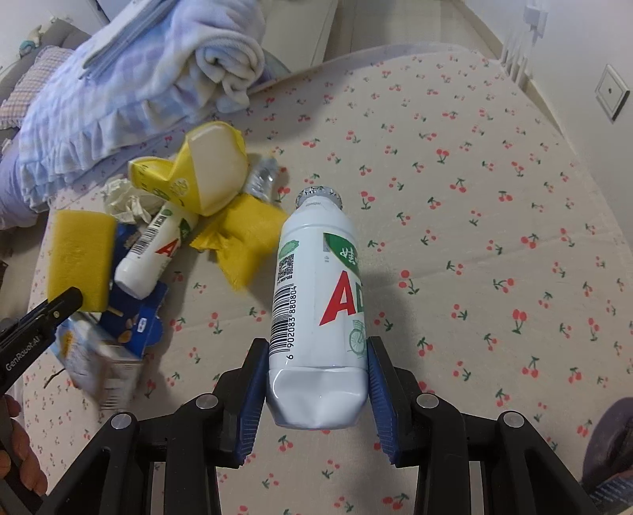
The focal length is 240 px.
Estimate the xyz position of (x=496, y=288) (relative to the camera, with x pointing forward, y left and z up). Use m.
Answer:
(0.162, -0.125, -0.017)

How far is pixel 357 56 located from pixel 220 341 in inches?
14.49

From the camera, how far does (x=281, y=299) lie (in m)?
0.111

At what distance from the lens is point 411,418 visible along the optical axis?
6.7 cm

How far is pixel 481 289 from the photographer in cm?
16.5

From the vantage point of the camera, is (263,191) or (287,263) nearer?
(287,263)

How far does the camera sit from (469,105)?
220 mm

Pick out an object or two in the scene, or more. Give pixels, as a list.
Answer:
- socket (611,93)

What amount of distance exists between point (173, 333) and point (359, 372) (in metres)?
0.187

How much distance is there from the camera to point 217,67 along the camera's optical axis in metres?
0.208

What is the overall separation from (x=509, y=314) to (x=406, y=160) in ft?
0.501

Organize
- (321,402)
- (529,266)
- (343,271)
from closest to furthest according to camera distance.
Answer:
(321,402) → (343,271) → (529,266)

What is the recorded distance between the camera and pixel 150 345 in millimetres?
196

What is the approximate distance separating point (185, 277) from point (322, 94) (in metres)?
0.253

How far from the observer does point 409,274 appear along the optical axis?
18.3 centimetres

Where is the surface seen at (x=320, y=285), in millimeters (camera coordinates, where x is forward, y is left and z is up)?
(108, 0, -9)

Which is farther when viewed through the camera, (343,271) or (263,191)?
(263,191)

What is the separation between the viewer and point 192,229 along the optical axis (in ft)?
0.773
